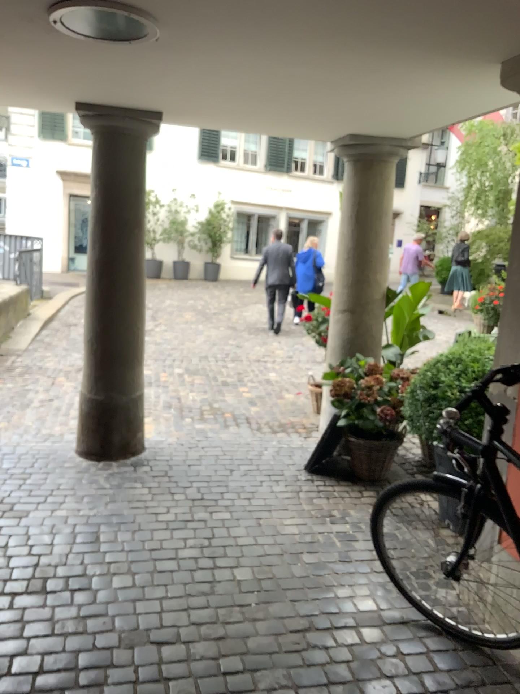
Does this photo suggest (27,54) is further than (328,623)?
Yes

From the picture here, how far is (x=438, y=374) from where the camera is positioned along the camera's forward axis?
2.94 meters

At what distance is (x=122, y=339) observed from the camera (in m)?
3.72

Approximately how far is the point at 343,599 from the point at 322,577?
0.16m

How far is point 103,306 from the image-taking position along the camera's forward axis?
366 centimetres

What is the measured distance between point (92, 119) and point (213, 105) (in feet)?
2.54

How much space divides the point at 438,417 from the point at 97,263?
2222 mm

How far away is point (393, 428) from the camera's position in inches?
141

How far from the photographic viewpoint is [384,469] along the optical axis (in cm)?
374

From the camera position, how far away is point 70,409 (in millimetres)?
4656

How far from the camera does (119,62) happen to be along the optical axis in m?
2.51

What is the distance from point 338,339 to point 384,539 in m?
1.60

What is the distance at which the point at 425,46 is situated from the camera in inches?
80.6

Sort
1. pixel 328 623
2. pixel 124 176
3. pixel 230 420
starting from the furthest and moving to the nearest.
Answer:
pixel 230 420 → pixel 124 176 → pixel 328 623

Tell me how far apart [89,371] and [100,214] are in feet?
3.27

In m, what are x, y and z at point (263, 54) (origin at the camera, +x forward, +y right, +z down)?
(2.26, 0.01, -1.11)

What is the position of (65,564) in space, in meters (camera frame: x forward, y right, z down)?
(2.50, -0.84, 0.97)

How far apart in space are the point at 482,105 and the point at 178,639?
2.55 m

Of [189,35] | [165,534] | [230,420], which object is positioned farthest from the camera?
[230,420]

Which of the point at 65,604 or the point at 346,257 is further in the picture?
the point at 346,257

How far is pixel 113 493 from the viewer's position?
323cm

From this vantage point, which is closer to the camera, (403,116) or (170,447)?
(403,116)

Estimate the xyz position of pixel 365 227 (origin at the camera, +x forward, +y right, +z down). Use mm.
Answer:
(3910, 721, -754)
